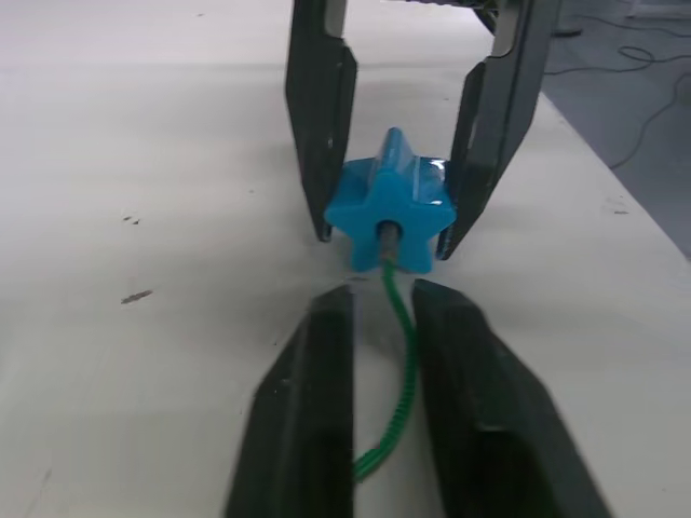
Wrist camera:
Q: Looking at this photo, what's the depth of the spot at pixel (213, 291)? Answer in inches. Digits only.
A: 4.7
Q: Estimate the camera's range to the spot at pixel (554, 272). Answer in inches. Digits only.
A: 5.0
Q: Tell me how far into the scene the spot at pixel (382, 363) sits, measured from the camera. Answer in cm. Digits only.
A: 10.2
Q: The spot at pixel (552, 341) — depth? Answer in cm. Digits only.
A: 11.0
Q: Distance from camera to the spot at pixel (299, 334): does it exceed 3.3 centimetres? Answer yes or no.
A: yes
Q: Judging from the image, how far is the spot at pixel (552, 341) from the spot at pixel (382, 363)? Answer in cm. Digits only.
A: 4.5
